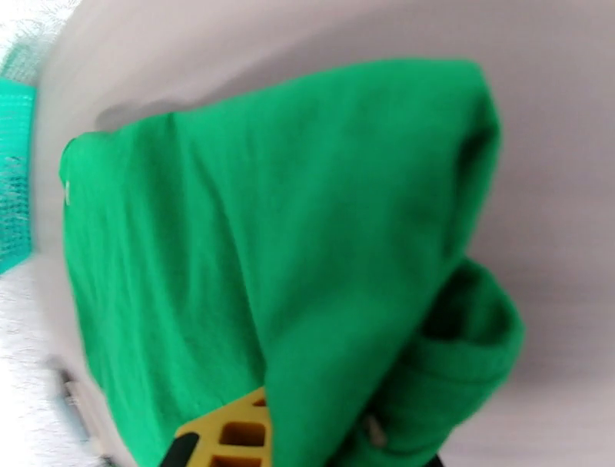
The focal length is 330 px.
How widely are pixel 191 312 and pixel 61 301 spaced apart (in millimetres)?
315

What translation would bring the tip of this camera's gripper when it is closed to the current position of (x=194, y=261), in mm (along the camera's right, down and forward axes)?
(-46, -39, 29)

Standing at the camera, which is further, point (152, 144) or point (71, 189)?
point (71, 189)

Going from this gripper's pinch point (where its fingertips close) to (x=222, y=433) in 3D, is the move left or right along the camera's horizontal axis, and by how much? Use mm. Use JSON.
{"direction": "left", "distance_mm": 21}

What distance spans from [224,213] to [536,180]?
9.9 centimetres

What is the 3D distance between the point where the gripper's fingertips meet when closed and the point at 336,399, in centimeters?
2.8

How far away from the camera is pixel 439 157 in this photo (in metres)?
0.070

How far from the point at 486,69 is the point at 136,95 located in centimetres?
16.9

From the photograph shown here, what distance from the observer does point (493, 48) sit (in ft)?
0.216

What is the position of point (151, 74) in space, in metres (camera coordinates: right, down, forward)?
(-0.082, -0.085, 0.140)

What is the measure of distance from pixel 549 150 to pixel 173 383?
0.175 metres

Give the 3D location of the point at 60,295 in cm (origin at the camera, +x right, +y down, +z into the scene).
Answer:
(-30.4, 7.4, 30.0)

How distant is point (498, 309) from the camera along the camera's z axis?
2.94 inches

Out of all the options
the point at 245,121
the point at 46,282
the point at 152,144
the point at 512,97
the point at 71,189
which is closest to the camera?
the point at 512,97

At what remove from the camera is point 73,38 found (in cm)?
22.0

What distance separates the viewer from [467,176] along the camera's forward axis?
0.246 feet

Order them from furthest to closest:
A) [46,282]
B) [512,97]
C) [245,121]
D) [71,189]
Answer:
[46,282] → [71,189] → [245,121] → [512,97]

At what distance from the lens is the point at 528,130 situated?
0.217 feet

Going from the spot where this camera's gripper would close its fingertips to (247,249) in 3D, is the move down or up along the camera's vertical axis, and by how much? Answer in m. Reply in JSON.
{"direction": "up", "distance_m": 0.044}

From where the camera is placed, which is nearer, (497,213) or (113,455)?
(497,213)

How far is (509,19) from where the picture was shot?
6.0 centimetres

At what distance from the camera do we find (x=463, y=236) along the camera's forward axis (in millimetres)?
77

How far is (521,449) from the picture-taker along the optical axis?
74mm

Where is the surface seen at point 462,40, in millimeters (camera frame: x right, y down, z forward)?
(44, -55, 70)

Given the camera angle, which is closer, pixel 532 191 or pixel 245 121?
pixel 532 191

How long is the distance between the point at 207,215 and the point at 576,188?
0.396 feet

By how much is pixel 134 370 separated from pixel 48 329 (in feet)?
1.562
